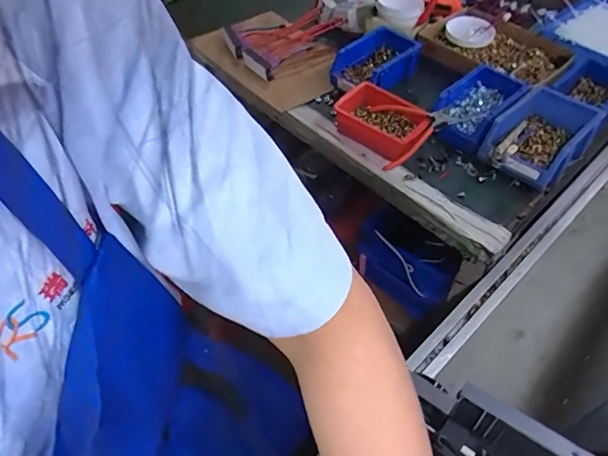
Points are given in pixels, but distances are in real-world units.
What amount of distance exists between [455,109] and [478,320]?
38.3 centimetres

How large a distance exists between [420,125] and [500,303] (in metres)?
0.314

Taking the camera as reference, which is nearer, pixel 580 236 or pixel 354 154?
pixel 580 236

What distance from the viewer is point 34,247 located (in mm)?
197

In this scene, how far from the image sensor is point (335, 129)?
0.847 m

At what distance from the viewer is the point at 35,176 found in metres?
0.193

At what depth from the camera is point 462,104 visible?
849 millimetres

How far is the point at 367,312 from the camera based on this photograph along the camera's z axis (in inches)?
11.14

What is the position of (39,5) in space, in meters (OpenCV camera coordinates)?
(-0.100, -0.084, 0.184)

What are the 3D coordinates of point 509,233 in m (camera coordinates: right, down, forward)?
(0.305, 0.008, 0.692)

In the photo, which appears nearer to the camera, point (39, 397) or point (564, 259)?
point (39, 397)

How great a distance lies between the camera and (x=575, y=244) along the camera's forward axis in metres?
0.709

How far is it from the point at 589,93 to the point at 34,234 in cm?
95.5

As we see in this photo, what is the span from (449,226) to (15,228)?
0.621m

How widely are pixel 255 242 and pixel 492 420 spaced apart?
0.861ft

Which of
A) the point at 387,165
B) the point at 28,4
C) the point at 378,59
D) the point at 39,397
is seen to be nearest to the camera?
the point at 28,4

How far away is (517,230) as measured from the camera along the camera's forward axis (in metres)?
0.713

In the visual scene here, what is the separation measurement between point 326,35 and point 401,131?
0.375 meters

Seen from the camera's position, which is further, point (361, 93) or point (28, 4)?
point (361, 93)

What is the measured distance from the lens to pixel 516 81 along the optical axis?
2.731ft

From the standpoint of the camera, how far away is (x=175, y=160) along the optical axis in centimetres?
22.5

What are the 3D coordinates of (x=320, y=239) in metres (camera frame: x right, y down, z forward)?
(0.010, 0.006, 0.269)

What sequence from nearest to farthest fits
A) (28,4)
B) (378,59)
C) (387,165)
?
(28,4)
(387,165)
(378,59)
